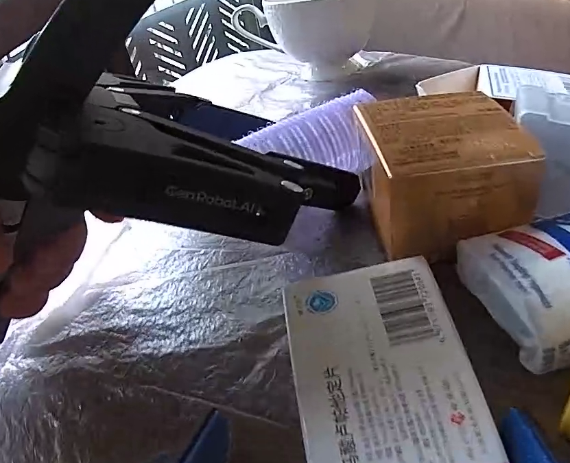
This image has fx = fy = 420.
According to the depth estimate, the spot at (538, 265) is eleven centimetres from the camera.
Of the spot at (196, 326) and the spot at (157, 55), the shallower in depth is the spot at (196, 326).
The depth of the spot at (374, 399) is ten centimetres.
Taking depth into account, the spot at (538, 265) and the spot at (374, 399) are six centimetres apart.
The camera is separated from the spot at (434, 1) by one hundred thirteen centimetres.
